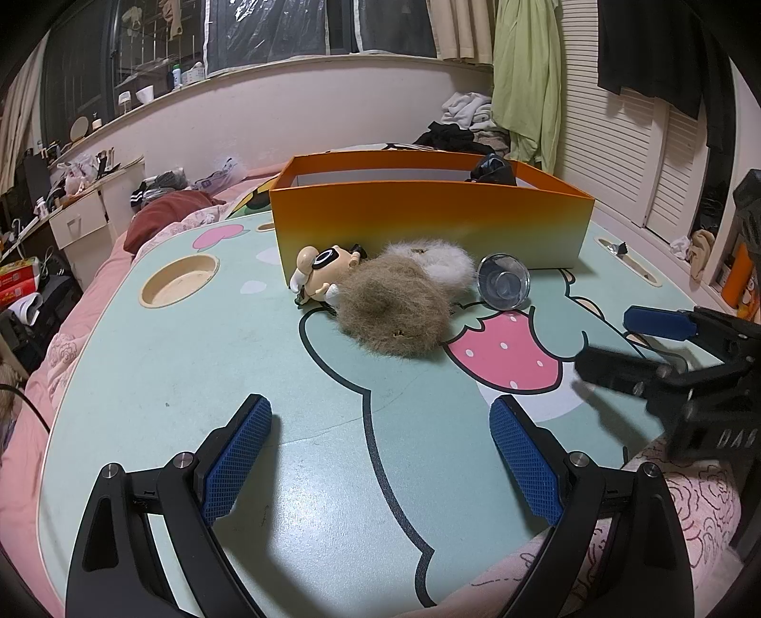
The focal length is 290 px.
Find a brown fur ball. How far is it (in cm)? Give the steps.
Location: (395, 312)
Edge pixels: (339, 296), (448, 314)
Span in the image = sqrt((448 - 339)^2 + (314 - 296)^2) = 110 px
True span ≈ 5.1 cm
Distance from the camera = focal length * true span / span in the image = 290 * 5.1 / 110 = 13.4 cm
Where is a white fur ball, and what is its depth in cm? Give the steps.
Location: (433, 257)
Edge pixels: (411, 242), (472, 285)
Span in the image = sqrt((472 - 411)^2 + (285 - 242)^2) = 75 px
True span ≈ 4.4 cm
Distance from the camera = focal length * true span / span in the image = 290 * 4.4 / 75 = 17.0 cm
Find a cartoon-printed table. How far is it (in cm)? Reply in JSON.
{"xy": [190, 357], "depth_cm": 13.9}
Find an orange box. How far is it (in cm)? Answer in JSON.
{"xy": [428, 224], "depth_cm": 16.5}
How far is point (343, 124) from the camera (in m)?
1.156
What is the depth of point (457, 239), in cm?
17.5
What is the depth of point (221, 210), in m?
0.766
